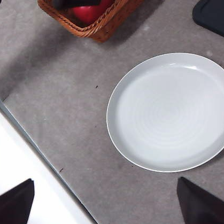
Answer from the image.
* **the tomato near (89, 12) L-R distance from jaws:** left: 0.031 m
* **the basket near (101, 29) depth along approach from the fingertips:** 0.350 m
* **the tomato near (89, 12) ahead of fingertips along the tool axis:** 0.383 m
